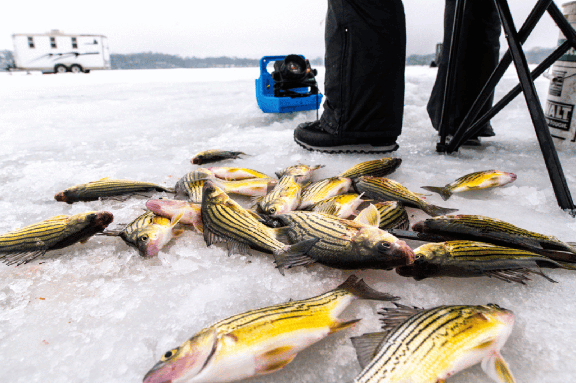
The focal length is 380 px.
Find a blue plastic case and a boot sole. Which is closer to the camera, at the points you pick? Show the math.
Blue plastic case: at (281, 101), depth ~ 140.4 cm
Boot sole: at (350, 148), depth ~ 100.5 cm
Compare the depths: 100.5 < 140.4
Closer: boot sole
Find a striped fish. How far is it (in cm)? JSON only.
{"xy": [342, 243], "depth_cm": 52.7}
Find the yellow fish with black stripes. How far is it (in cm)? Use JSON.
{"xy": [435, 343], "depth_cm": 43.4}
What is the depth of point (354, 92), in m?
0.944
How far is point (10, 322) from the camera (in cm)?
50.1
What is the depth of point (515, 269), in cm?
51.5
